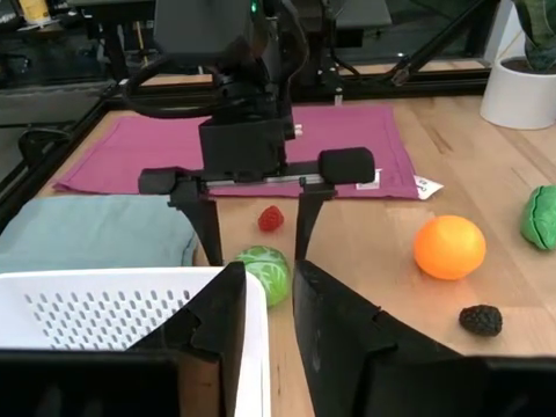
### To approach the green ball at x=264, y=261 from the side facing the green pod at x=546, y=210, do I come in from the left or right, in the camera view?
right

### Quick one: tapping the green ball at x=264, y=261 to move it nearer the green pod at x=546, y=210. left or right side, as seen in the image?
left

